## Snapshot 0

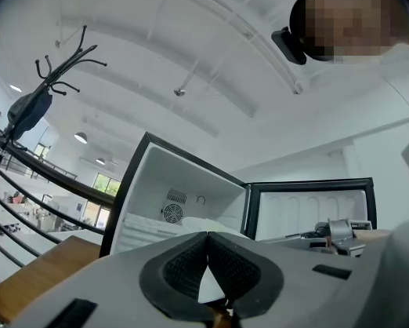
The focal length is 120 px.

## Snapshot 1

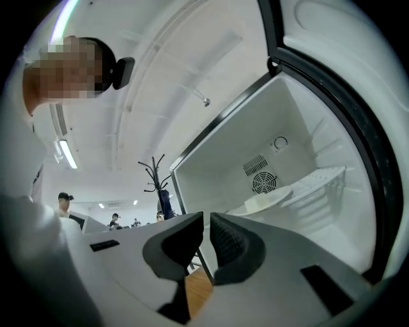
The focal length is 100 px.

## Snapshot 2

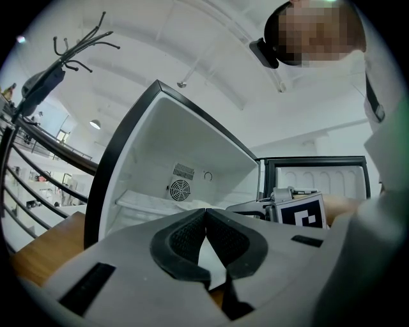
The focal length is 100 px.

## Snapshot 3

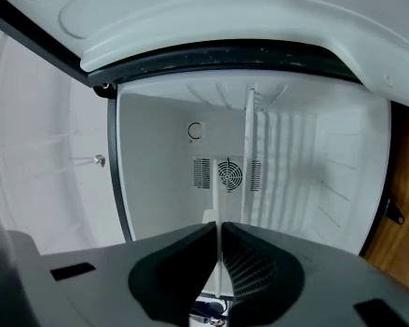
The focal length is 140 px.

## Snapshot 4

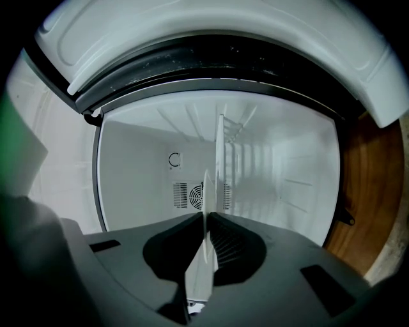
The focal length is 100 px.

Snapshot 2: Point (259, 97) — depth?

Somewhere near 2.73 metres.

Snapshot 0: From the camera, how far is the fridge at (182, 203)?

I'd estimate 0.54 metres.

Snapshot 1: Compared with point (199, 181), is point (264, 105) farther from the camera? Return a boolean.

False

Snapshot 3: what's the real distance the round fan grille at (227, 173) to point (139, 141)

That's roughly 0.24 metres.

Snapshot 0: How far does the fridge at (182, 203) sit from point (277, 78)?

It's about 3.63 metres.

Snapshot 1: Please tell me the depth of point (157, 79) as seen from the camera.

Roughly 1.99 metres.

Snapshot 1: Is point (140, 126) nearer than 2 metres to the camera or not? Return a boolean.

False

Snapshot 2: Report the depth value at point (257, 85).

I'd estimate 2.36 metres.

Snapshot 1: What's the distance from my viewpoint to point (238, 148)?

Approximately 0.33 metres.

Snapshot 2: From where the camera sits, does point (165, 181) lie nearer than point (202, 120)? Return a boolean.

False

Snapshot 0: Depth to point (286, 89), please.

Maybe 2.57 metres.

